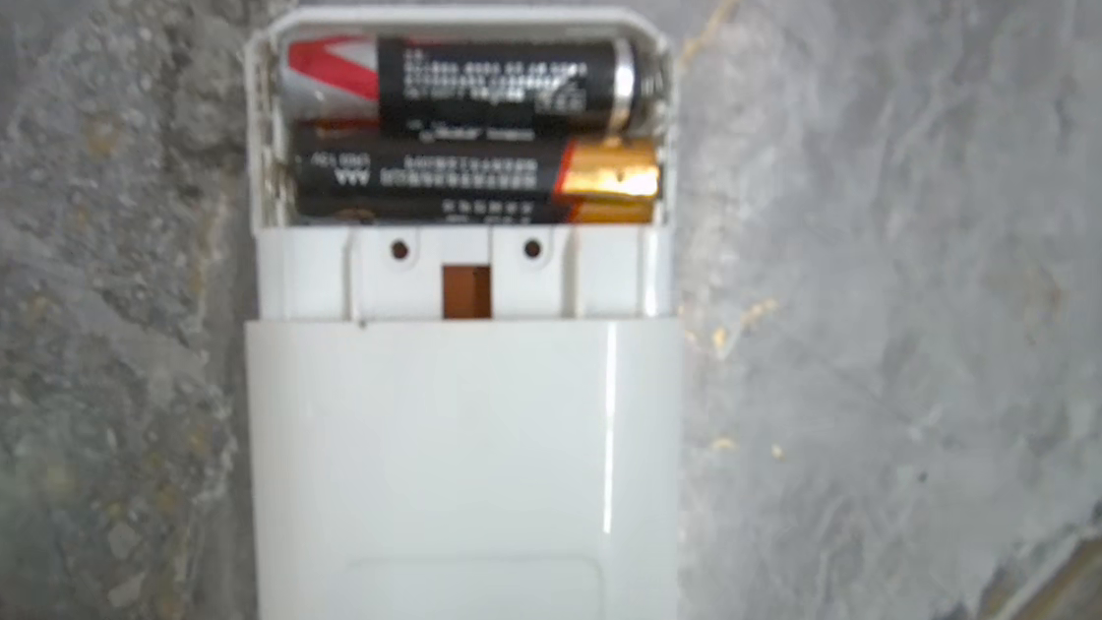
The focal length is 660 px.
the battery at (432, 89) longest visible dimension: 5cm
